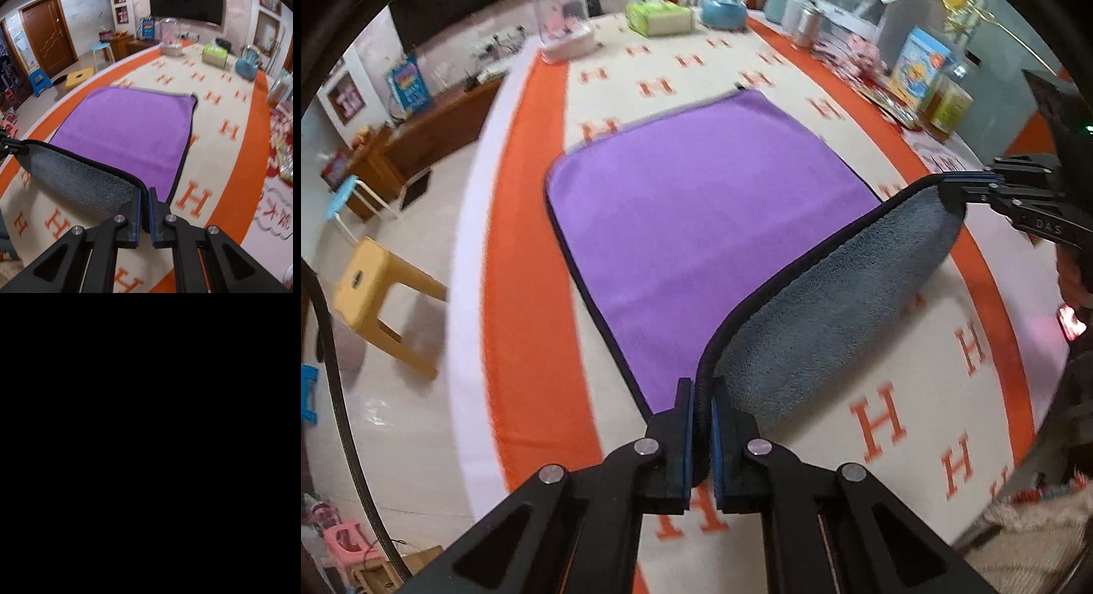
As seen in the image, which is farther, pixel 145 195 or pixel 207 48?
pixel 207 48

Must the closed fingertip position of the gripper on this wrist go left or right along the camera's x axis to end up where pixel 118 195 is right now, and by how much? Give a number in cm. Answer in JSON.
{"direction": "left", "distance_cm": 2.9}

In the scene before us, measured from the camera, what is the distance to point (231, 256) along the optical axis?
0.151 ft

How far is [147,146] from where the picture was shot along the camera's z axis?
0.245m

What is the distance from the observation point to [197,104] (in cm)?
30.3

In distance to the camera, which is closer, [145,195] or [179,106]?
[145,195]

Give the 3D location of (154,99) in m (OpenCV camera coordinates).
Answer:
(0.019, -0.112, 0.314)

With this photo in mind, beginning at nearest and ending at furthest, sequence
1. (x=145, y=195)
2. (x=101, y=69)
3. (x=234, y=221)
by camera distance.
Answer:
(x=145, y=195)
(x=234, y=221)
(x=101, y=69)

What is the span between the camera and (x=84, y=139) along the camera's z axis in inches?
10.36

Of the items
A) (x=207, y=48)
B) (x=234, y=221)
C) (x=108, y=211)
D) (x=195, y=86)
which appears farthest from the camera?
(x=207, y=48)

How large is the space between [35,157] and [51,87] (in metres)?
2.689

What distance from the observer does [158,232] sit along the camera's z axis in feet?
0.226

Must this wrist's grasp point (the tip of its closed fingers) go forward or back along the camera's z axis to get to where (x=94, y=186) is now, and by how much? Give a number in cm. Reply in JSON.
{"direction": "forward", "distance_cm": 3.0}

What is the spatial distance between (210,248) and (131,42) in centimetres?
262.8

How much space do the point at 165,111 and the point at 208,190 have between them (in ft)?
0.598

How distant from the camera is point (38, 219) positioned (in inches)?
6.93

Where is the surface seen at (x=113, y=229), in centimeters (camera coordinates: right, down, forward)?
(-1.8, 4.7, 6.6)

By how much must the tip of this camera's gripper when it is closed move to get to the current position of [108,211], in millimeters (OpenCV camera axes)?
(-44, 31, 17)

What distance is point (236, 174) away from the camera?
0.209 m

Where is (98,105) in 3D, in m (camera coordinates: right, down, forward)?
(-0.118, -0.102, 0.316)

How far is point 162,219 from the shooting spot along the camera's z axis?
0.080 meters

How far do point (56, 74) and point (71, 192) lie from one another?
348.4cm

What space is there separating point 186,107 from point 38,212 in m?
0.382

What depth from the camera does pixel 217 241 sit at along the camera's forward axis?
5.5cm

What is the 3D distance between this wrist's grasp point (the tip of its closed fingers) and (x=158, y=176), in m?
0.090

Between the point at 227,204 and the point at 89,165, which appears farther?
the point at 227,204

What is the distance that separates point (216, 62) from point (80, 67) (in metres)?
2.845
